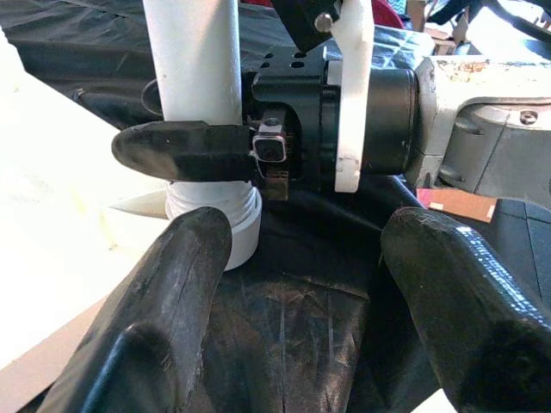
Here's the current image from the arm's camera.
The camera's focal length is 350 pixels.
Q: Let me know the depth of the spot at (524,167). Report lengths in cm.
A: Maybe 11.7 cm.
Q: The spot at (427,106) — depth? Report lengths in cm.
A: About 12.4 cm from the camera.
Q: Is the spot at (177,242) further back in the scene than the spot at (171,177)? (Y/N)
A: N
